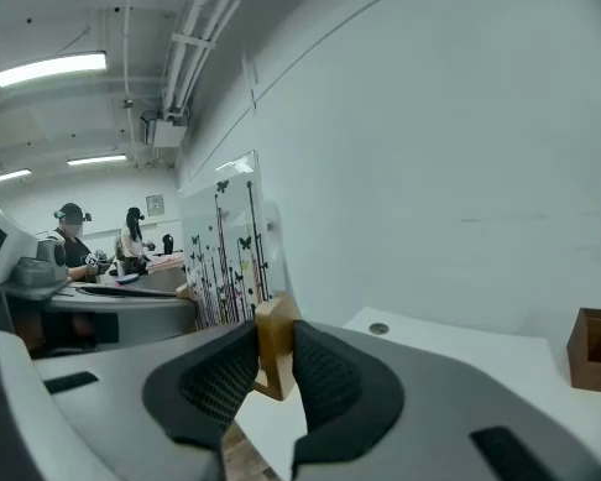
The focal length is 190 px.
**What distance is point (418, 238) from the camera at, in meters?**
0.731m

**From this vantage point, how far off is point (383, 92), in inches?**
25.9in

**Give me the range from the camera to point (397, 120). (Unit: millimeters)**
663mm

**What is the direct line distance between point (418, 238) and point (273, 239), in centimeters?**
97.8cm

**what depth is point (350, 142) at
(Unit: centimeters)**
84.6cm

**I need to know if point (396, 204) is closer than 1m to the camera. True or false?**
true

